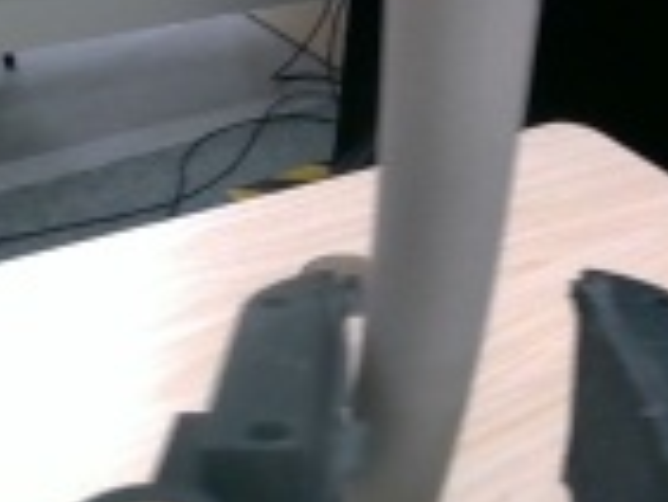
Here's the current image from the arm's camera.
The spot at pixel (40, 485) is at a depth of 36.7 cm.
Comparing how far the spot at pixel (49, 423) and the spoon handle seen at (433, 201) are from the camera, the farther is the spot at pixel (49, 423).
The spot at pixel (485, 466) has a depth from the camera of 40.4 cm.
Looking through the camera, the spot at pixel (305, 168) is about 193.0 cm away.
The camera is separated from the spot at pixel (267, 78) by 218.0 cm.
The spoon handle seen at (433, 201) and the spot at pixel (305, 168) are 185.9 cm apart.
